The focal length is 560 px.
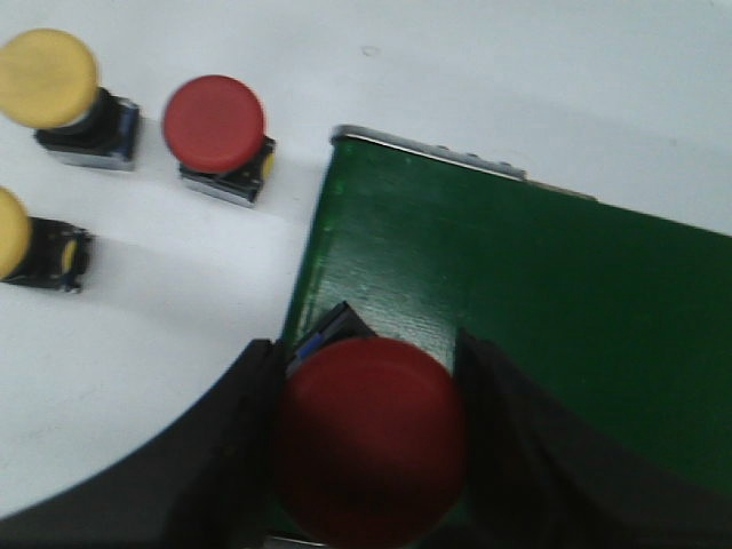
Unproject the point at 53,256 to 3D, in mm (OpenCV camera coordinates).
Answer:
(-128, 3, 231)

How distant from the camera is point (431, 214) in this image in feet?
0.741

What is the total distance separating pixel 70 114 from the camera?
210mm

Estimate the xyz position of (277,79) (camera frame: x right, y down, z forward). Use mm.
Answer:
(-47, -90, 297)

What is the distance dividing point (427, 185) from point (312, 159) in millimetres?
87

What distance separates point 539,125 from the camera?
0.314 metres

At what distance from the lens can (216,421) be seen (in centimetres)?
8.6

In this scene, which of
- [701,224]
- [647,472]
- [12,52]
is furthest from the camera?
[701,224]

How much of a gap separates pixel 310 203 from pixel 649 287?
16.1 cm

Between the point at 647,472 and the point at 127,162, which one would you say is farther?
the point at 127,162

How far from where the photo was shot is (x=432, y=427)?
0.105m

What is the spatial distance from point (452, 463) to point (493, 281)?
128 mm

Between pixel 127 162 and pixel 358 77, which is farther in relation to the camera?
pixel 358 77

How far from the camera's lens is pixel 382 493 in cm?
10.2

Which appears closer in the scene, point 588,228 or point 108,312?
point 588,228

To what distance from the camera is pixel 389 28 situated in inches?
12.23

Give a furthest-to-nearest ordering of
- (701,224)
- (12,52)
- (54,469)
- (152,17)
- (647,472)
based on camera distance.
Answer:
(701,224)
(152,17)
(54,469)
(12,52)
(647,472)

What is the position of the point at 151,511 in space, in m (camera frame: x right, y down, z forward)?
(-0.024, 0.029, 0.062)

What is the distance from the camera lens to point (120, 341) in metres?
0.267

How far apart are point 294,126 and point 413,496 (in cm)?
22.6

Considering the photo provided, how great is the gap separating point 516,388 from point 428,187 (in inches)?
5.39

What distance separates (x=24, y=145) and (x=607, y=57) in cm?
31.6

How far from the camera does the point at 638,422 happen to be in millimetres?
225
